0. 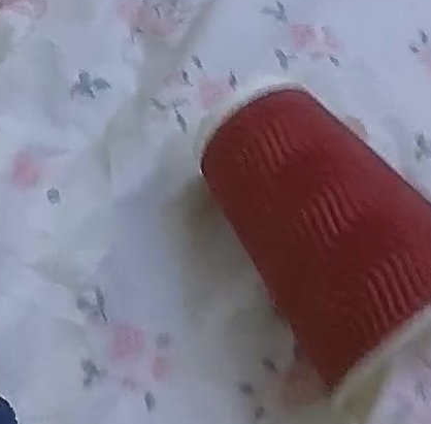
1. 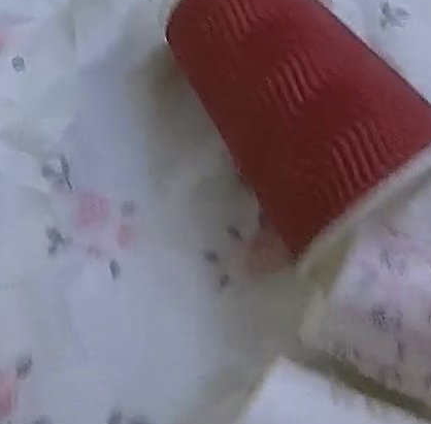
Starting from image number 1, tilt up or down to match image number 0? up
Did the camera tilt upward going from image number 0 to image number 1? no
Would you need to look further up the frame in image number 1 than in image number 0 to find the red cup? yes
